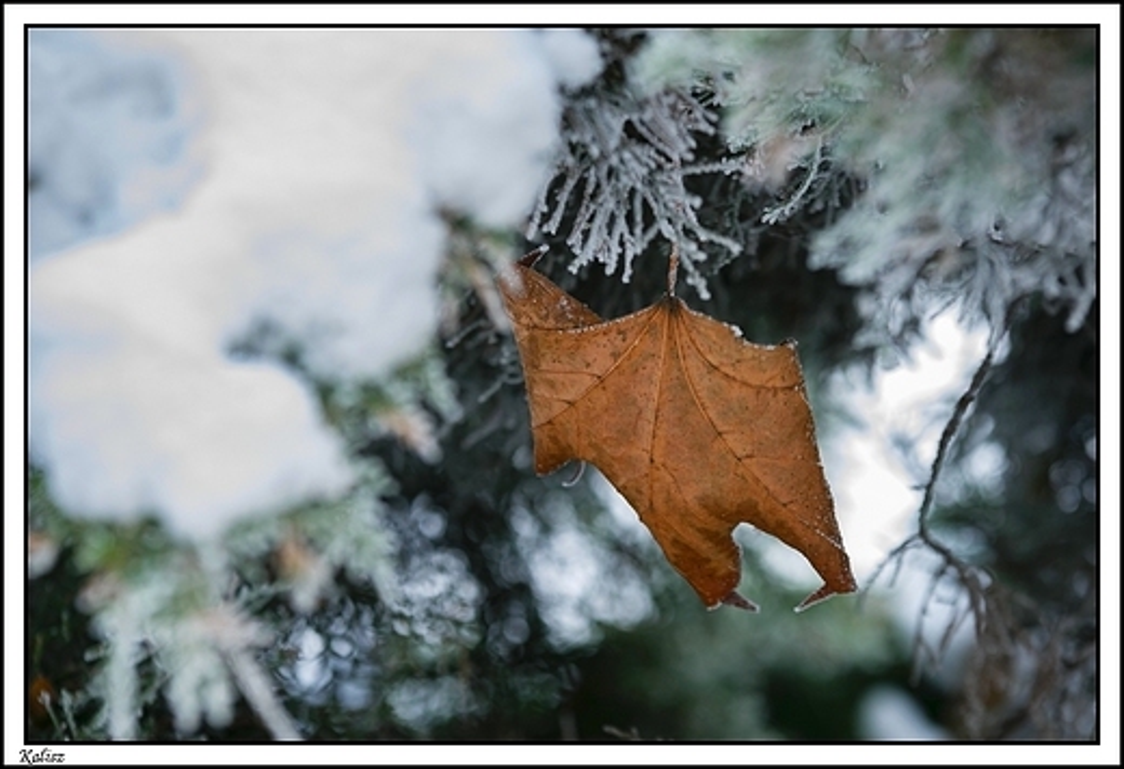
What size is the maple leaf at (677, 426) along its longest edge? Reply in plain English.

Physically, the maple leaf at (677, 426) is about 12.0 cm in length.

